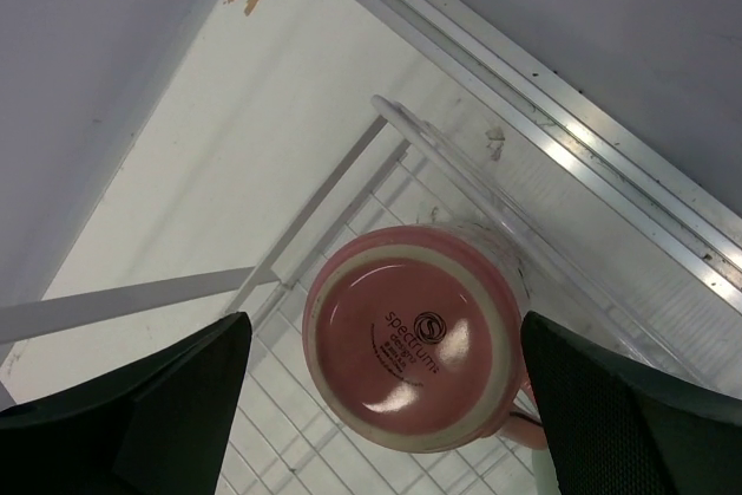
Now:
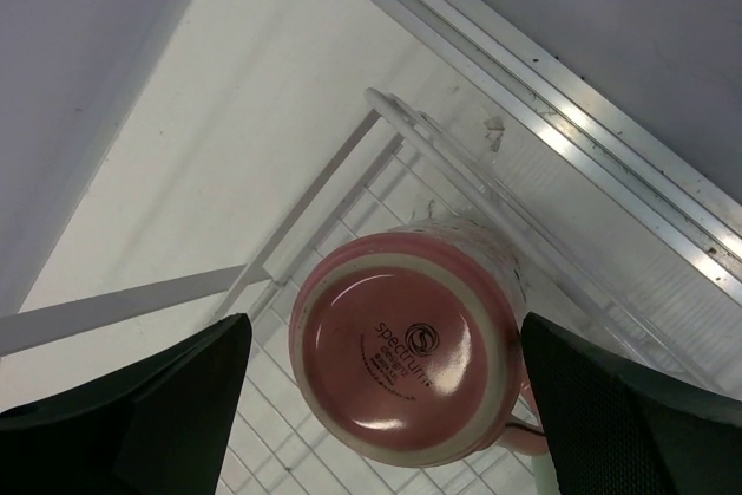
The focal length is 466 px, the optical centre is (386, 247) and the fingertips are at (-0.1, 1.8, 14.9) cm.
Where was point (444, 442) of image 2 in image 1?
[449, 427]
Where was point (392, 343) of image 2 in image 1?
[401, 331]
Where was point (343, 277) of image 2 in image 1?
[355, 267]
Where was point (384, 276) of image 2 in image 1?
[395, 267]
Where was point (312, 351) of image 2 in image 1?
[324, 339]
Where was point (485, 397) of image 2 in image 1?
[489, 383]
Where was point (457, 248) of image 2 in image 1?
[464, 242]
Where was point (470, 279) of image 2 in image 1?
[476, 270]
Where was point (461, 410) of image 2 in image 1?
[467, 396]
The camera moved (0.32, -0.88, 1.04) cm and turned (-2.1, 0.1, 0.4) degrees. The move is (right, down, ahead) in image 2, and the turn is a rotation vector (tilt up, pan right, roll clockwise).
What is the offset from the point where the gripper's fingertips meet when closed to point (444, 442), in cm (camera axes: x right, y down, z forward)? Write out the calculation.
Match in image 1: (449, 427)
Lens distortion: small
Corrected for the turn = (449, 427) rotated by (2.1, -0.1, -0.4) degrees = (449, 407)
Shift in y = 407 - 442 = -35 px
Pixels from centre = 407 - 247 = 160 px
Depth = (focal length · move down - pixels from centre · move ahead) / shift = (466 · (-0.88) - 160 · 1.04) / (-35) = (-410.08 - 166.4) / (-35) = -576.48 / (-35) = 16.5 cm
Right of the camera = (x - centre x) · depth / focal length = (444 - 386) · 16.5 / 466 = 2.1 cm
Down from the camera = (y - centre y) · depth / focal length = (442 - 247) · 16.5 / 466 = 6.9 cm
From the fingertips = (right, down, depth) - fingertips = (2.1, 6.9, 16.5) - (-0.1, 1.8, 14.9) = (2.2, 5.1, 1.6) cm
Would the fingertips close on that exact spot? no
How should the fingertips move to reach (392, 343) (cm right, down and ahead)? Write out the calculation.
Match in image 1: (401, 331)
Lens distortion: small
Corrected for the turn = (401, 331) rotated by (2.1, -0.1, -0.4) degrees = (401, 313)
Shift in y = 313 - 343 = -30 px
Pixels from centre = 313 - 247 = 66 px
Depth = (focal length · move down - pixels from centre · move ahead) / shift = (466 · (-0.88) - 66 · 1.04) / (-30) = (-410.08 - 68.64) / (-30) = -478.72 / (-30) = 16.0 cm
Right of the camera = (x - centre x) · depth / focal length = (392 - 386) · 16.0 / 466 = 0.2 cm
Down from the camera = (y - centre y) · depth / focal length = (343 - 247) · 16.0 / 466 = 3.3 cm
From the fingertips = (right, down, depth) - fingertips = (0.2, 3.3, 16.0) - (-0.1, 1.8, 14.9) = (0.3, 1.5, 1.1) cm
Would the fingertips close on that exact spot? maybe
